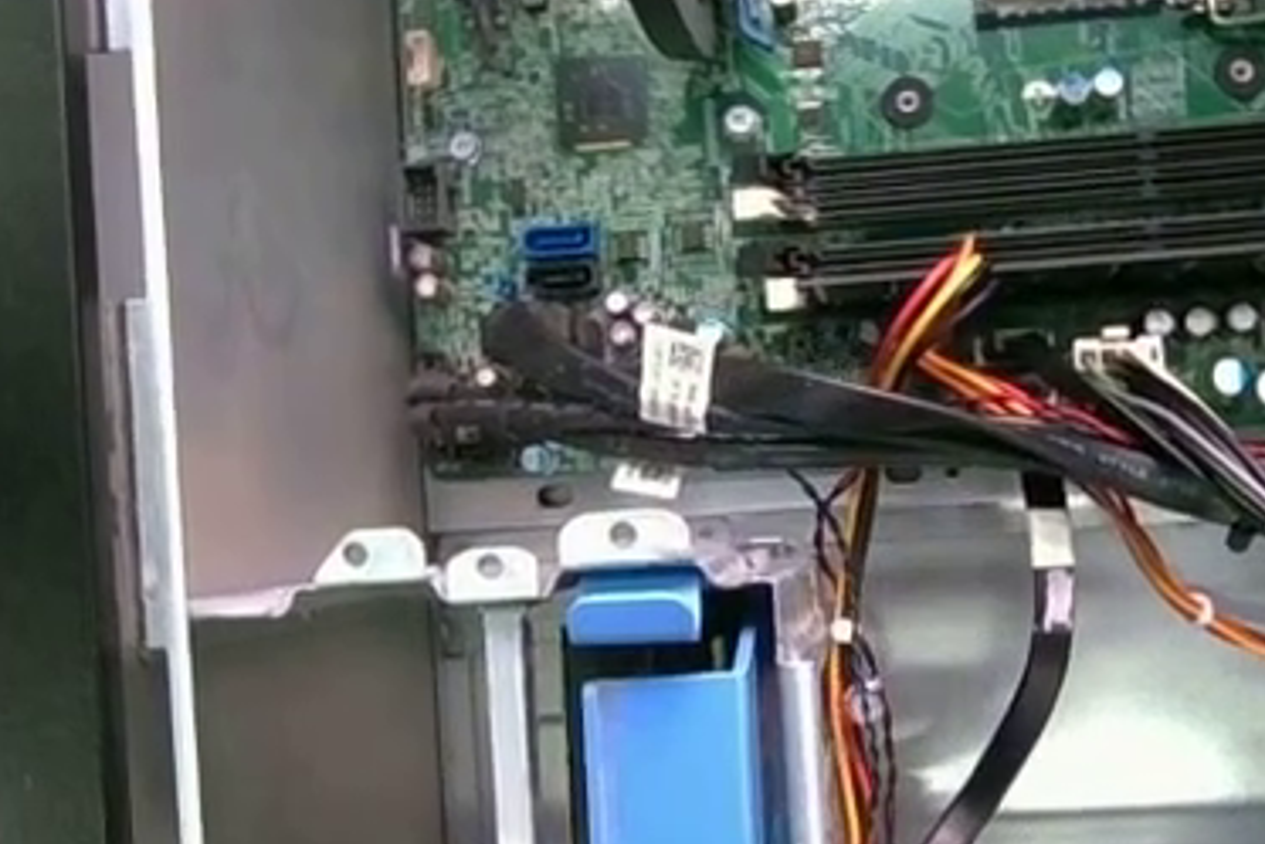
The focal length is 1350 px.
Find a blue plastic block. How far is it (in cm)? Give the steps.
Position in the image: (669, 744)
Endpoints: (584, 763), (756, 753)
Size in the image = √((756 - 584)² + (763 - 753)²) = 172 px
Physical size ≈ 2.2 cm
Depth = focal length × physical size / size in the image = 1350 × 2.2 / 172 = 17.3 cm
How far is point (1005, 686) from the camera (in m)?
0.323
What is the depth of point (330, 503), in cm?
26.8
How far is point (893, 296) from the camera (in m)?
0.297
